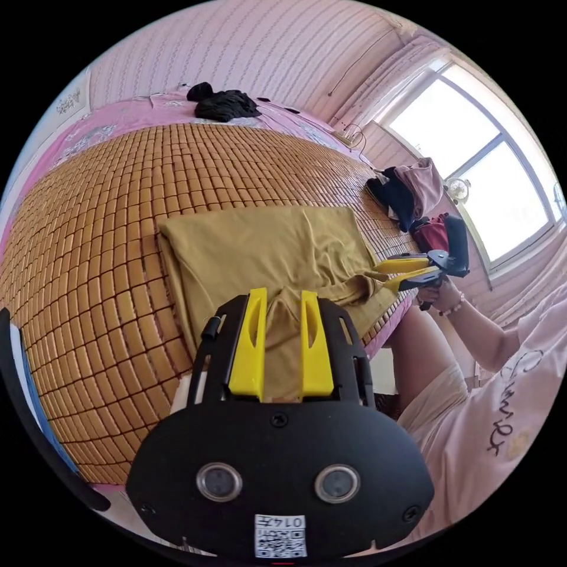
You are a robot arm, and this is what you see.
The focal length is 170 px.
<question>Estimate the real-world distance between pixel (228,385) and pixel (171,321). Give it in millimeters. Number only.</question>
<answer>163</answer>
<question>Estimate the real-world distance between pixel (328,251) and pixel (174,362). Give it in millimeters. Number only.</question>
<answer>331</answer>
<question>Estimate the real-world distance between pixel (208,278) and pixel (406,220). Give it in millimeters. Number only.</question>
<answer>810</answer>
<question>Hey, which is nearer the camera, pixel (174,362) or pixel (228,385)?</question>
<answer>pixel (228,385)</answer>
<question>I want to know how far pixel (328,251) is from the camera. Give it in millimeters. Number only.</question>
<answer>342</answer>
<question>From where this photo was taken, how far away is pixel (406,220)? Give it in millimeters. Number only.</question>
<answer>595</answer>
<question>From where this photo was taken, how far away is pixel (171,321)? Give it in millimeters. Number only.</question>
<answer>175</answer>
